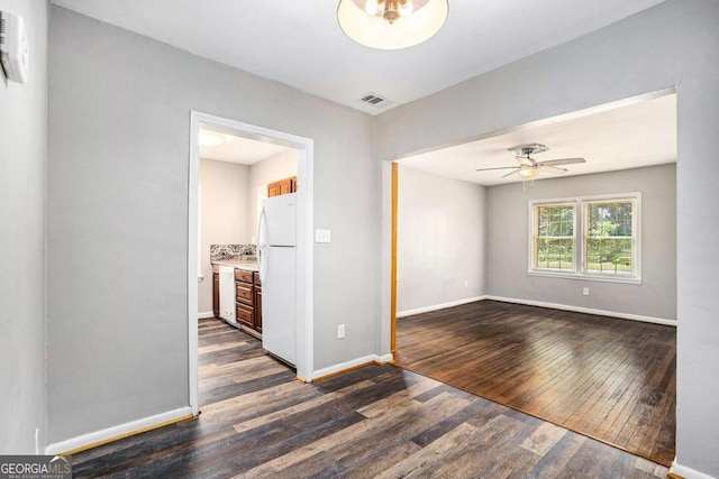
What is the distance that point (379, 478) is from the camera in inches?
71.6

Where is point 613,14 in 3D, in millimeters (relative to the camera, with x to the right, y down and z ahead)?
(1509, -1339, 1987)

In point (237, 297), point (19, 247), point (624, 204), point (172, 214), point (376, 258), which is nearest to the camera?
point (19, 247)

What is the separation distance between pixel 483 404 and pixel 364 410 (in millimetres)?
958

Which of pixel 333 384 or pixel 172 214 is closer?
pixel 172 214

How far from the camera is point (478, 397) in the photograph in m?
2.79

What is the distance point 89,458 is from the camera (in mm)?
1939

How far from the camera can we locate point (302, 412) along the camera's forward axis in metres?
2.52

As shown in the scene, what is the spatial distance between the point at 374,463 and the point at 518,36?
283cm

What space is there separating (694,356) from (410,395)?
183cm

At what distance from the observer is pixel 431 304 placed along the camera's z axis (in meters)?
6.37

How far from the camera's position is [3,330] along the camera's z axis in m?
0.91

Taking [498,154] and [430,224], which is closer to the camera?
[498,154]

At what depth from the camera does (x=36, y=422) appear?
1538mm

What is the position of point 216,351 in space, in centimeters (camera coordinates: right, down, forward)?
(-164, 129, 384)

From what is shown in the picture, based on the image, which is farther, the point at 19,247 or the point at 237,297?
the point at 237,297

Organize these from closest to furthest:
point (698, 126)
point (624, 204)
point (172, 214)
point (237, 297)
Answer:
point (698, 126) → point (172, 214) → point (237, 297) → point (624, 204)

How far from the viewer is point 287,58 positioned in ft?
8.30

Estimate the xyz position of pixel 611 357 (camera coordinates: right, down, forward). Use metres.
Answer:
(2.87, 1.34, 3.81)

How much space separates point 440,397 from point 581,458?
3.30ft

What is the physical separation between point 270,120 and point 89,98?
1207mm

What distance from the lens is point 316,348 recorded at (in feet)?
10.4

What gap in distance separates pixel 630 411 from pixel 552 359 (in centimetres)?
114
